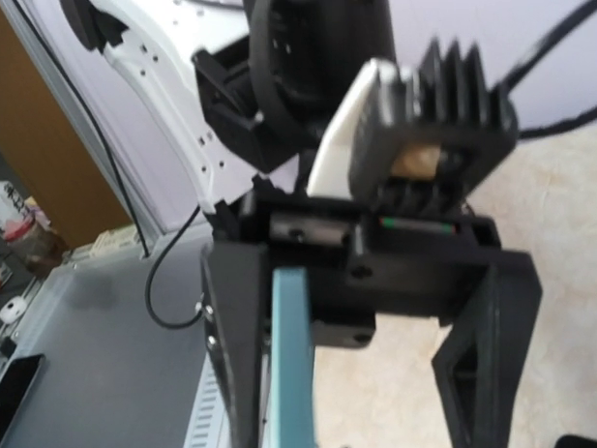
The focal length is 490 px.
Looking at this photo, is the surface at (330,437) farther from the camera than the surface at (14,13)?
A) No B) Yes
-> A)
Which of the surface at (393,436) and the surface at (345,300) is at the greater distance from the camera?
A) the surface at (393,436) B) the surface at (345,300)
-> A)
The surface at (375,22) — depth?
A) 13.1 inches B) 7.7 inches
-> B)
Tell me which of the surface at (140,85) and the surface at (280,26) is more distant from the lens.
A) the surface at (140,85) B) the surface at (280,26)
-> A)
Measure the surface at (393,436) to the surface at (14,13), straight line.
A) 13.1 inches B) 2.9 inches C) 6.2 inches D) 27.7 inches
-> D)
